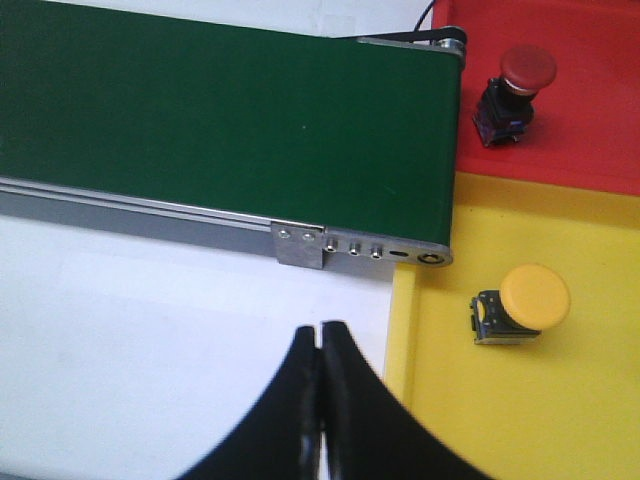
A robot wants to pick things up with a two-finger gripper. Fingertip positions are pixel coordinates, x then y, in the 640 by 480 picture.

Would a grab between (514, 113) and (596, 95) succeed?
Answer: No

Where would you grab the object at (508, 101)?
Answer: [[475, 76], [552, 110]]

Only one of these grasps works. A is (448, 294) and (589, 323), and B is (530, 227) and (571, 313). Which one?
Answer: A

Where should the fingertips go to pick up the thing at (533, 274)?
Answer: [[485, 269], [552, 350]]

